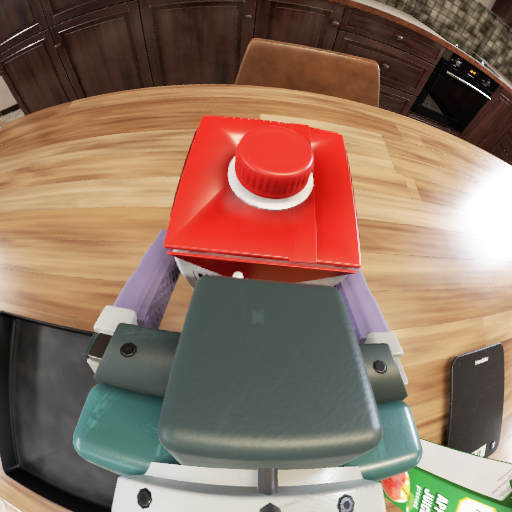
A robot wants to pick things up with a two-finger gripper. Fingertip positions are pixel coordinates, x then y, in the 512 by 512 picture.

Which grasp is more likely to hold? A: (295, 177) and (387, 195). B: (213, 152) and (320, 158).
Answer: B

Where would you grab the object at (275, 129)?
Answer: [[206, 160], [335, 185]]

